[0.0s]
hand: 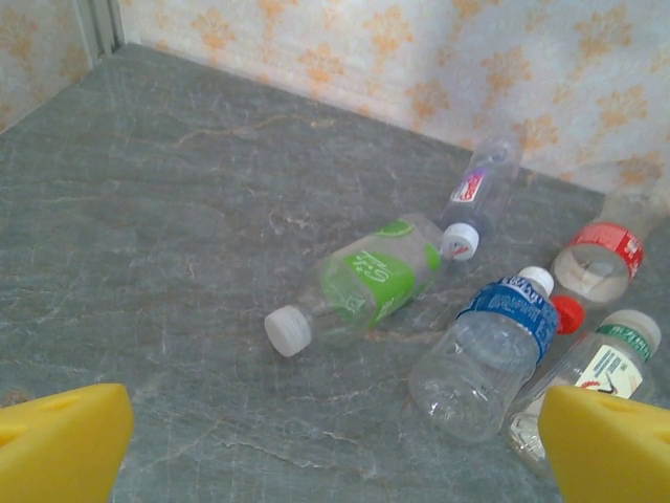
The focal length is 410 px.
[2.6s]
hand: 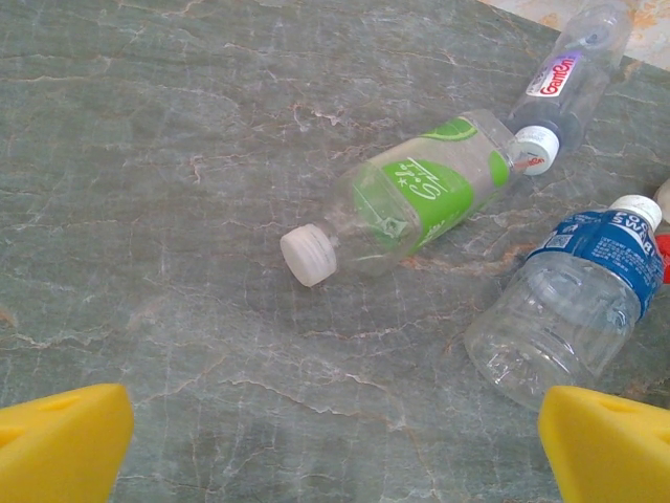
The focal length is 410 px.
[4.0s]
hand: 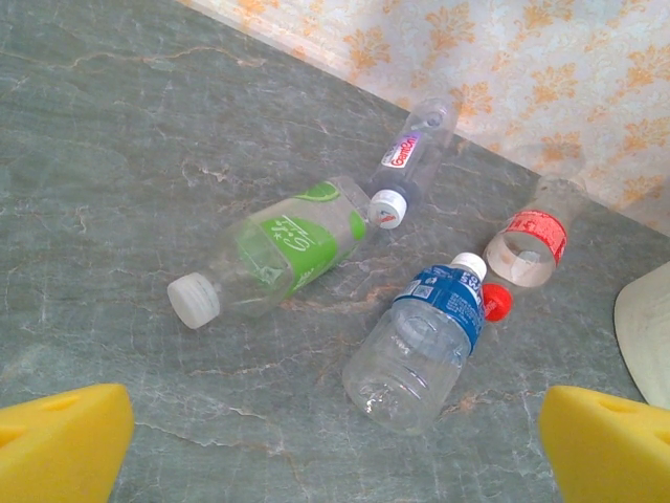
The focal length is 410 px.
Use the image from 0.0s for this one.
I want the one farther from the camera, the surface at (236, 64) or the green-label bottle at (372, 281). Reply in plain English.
Ranking the surface at (236, 64) and the green-label bottle at (372, 281) by depth, the farther comes out as the surface at (236, 64).
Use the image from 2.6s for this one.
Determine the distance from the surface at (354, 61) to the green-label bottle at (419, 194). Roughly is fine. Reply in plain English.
The vector from the surface at (354, 61) to the green-label bottle at (419, 194) has a length of 18 cm.
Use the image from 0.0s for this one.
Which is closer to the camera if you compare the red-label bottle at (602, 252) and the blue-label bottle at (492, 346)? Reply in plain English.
Of the red-label bottle at (602, 252) and the blue-label bottle at (492, 346), the one in front from the camera's view is the blue-label bottle.
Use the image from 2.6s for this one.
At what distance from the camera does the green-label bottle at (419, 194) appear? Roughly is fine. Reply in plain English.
The distance between the lens and the green-label bottle at (419, 194) is 23 cm.
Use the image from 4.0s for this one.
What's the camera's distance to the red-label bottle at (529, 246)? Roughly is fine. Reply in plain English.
Seen from the camera, the red-label bottle at (529, 246) lies at a depth of 37 cm.
